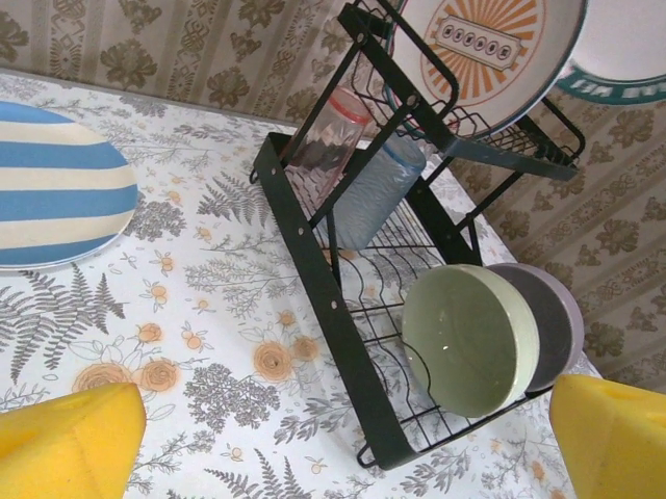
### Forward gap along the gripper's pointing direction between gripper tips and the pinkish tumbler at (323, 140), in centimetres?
41.1

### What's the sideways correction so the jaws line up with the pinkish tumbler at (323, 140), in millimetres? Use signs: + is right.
-19

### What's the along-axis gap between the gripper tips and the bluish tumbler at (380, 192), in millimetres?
379

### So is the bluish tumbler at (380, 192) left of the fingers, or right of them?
right

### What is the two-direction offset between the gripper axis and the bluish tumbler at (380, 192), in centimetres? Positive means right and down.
[4.7, 7.2]

